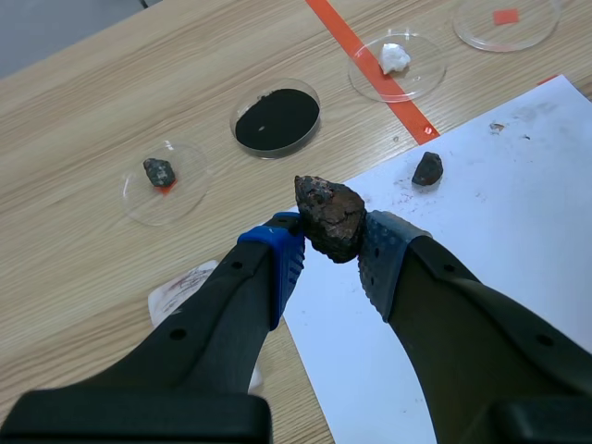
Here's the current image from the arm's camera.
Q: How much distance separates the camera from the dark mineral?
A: 28.1 centimetres
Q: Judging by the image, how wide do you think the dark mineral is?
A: 2.0 centimetres
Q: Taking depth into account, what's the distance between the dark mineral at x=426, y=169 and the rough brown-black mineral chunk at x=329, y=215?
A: 17.7 centimetres
